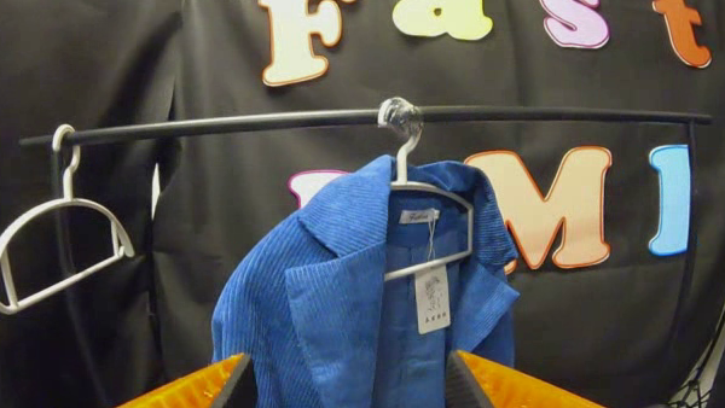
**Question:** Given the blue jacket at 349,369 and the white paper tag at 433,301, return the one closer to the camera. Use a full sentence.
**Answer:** Of the blue jacket at 349,369 and the white paper tag at 433,301, the camera is closer to the blue jacket.

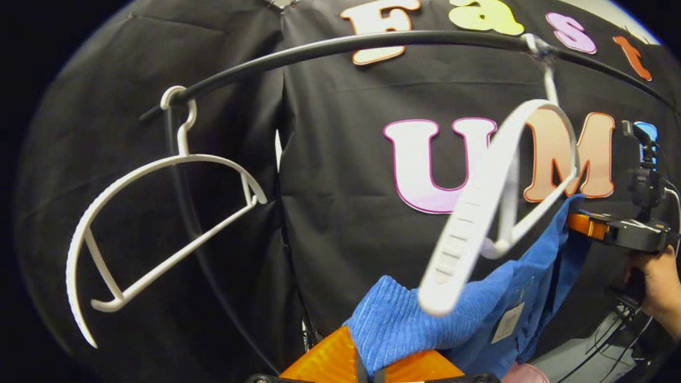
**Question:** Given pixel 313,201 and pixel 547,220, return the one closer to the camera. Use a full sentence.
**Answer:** Of pixel 313,201 and pixel 547,220, the camera is closer to pixel 547,220.

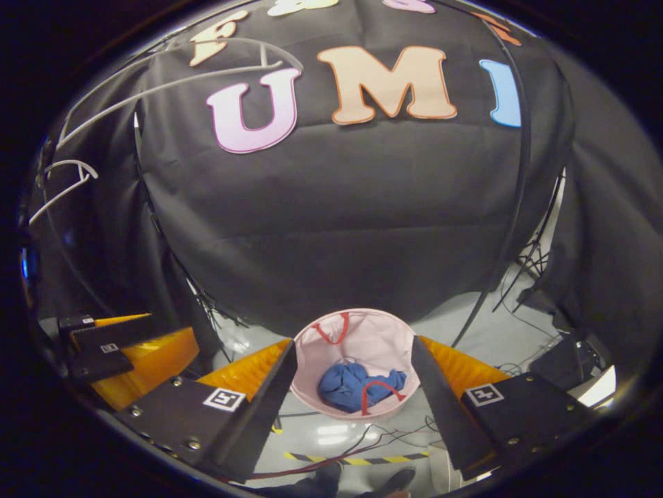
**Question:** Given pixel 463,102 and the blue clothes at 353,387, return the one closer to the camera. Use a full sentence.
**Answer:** Of pixel 463,102 and the blue clothes at 353,387, the camera is closer to pixel 463,102.

